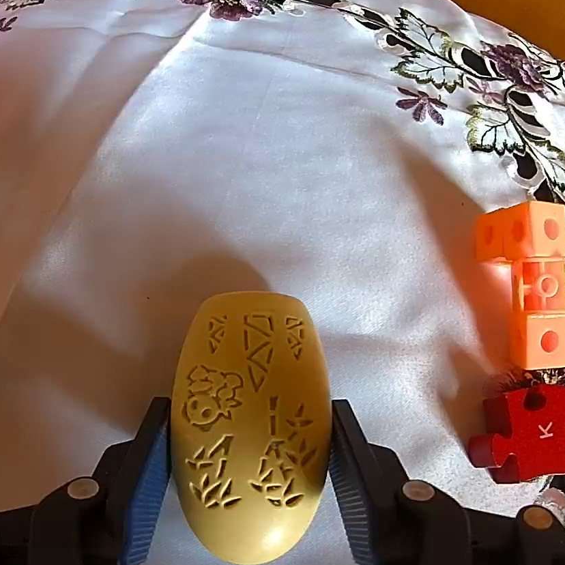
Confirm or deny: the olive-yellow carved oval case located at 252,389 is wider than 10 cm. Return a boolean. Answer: False
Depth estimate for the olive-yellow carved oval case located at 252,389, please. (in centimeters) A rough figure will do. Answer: Estimated at 10 cm.
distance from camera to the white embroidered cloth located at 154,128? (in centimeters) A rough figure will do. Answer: 17 cm or so.
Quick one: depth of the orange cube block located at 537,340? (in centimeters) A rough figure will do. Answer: About 12 cm.
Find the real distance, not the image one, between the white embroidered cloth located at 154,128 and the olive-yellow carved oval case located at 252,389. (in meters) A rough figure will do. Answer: About 0.12 m apart.
